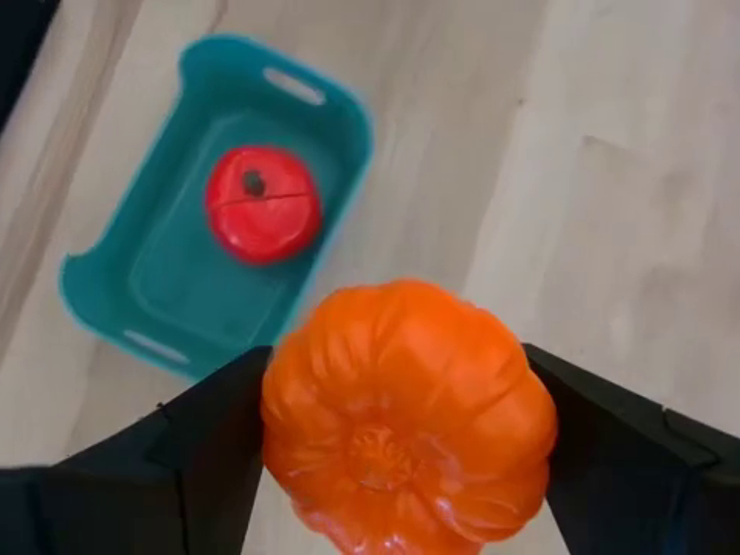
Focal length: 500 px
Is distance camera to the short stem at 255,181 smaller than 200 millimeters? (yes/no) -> No
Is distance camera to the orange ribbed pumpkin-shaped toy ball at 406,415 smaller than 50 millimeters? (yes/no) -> No
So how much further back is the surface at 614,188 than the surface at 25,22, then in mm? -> 66
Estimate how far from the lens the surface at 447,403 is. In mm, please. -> 82
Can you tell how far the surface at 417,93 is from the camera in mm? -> 333
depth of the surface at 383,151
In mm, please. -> 325
